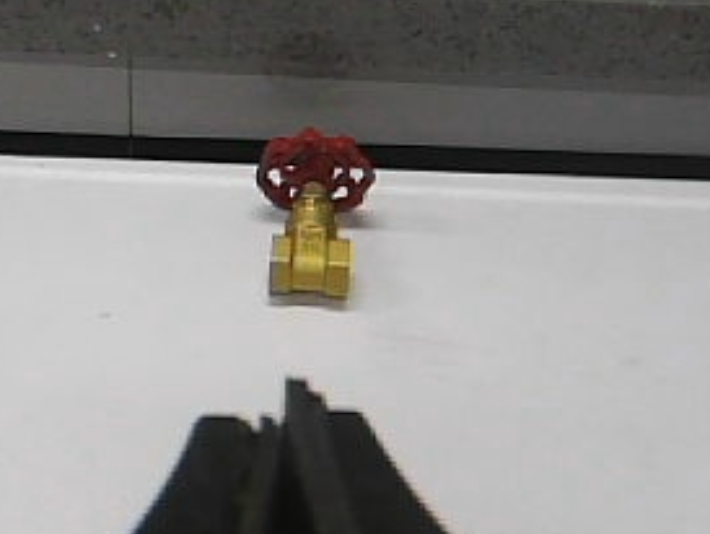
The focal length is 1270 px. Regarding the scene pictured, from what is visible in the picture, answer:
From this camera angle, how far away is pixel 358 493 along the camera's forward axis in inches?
4.12

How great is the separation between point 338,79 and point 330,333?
0.134 m

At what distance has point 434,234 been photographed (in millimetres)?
579

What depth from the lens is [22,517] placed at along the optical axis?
431 mm

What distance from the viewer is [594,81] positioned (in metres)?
0.591

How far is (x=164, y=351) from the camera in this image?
19.79 inches

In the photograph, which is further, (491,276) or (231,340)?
(491,276)

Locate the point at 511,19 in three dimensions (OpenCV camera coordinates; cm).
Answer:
(6.9, -11.0, 56.4)

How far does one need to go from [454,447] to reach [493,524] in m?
0.037

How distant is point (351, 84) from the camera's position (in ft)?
1.952

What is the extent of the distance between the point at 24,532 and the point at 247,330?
130mm

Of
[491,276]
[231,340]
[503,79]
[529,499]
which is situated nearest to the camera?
[529,499]

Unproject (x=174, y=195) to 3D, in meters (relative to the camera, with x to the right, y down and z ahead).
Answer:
(-0.084, -0.033, 0.587)

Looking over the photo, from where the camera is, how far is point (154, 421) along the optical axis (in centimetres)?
47.3

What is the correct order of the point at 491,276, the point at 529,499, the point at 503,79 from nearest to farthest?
the point at 529,499 → the point at 491,276 → the point at 503,79

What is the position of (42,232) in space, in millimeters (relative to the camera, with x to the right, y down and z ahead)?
(-139, -15, 557)

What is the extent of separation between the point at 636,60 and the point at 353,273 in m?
0.161

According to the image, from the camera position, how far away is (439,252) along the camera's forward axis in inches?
22.41

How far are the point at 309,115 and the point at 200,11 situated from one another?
3.10 inches

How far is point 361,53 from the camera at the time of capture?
0.573m

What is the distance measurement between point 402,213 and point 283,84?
83mm

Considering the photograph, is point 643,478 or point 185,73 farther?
point 185,73

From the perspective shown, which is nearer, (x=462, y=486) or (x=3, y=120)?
(x=462, y=486)
